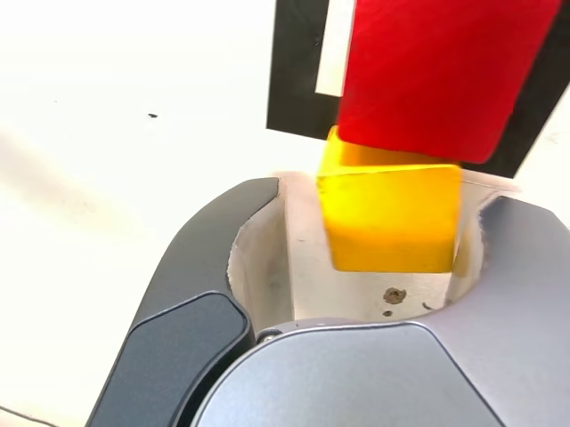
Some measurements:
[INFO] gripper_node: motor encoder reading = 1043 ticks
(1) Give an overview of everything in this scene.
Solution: A grey gripper reaches in from the bottom of the view, with a yellow block between its fingers. A red block is just beyond the yellow one, in front of a thick black outline on a bright white surface.
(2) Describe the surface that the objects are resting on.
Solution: It is a bright, white surface with a few small dark specks or marks.
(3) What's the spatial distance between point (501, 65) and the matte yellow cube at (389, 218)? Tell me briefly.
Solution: The distance is about 4.8 centimetres.
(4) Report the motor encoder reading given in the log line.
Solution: The motor encoder reading is 1043 ticks.
